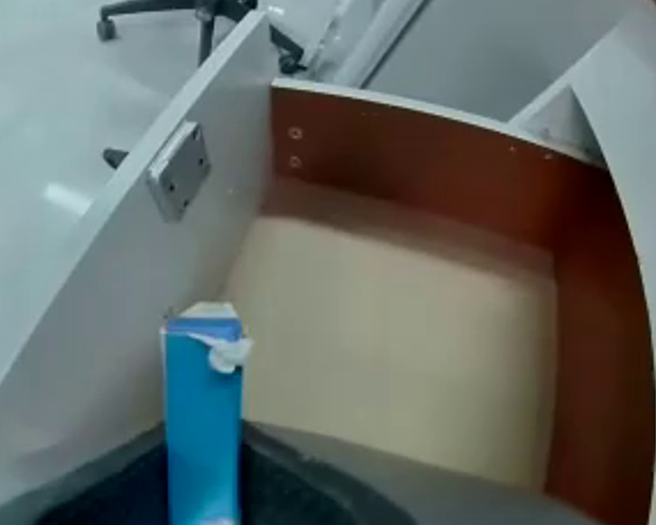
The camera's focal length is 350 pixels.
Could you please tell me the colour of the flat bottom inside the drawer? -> Pale beige
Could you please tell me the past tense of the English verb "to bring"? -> Brought
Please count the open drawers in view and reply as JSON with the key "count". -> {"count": 1}
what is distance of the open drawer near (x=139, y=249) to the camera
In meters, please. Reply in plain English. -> The open drawer near (x=139, y=249) appears at a camera distance of 0.137 meters.
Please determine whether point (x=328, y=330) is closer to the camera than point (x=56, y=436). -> no
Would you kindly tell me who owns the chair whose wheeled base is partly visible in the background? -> I'm afraid I can't tell from the photo who owns the chair.
